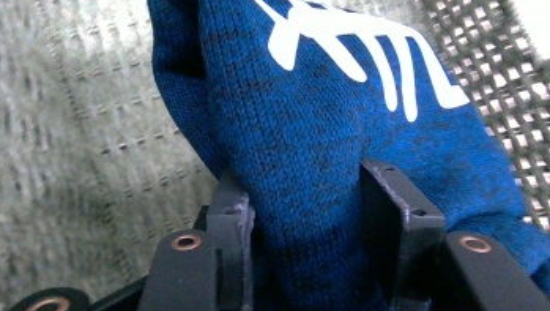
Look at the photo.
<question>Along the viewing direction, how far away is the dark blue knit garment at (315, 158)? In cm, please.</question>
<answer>About 8.6 cm from the camera.</answer>
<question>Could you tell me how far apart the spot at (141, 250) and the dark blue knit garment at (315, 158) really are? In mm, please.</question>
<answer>~146 mm</answer>
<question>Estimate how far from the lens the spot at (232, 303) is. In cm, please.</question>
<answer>Somewhere near 7.4 cm.</answer>
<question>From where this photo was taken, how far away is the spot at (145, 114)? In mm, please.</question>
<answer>Maybe 208 mm.</answer>
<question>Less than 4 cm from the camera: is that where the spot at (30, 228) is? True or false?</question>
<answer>false</answer>
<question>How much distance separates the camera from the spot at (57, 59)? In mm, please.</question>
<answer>About 202 mm.</answer>
